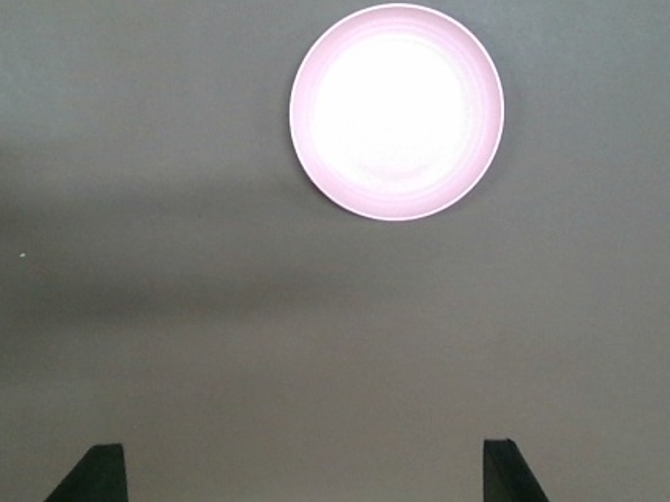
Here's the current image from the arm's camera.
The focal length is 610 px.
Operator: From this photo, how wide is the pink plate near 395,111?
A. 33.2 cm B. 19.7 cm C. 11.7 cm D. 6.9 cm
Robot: B
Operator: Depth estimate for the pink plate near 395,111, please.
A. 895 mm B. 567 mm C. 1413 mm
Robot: B
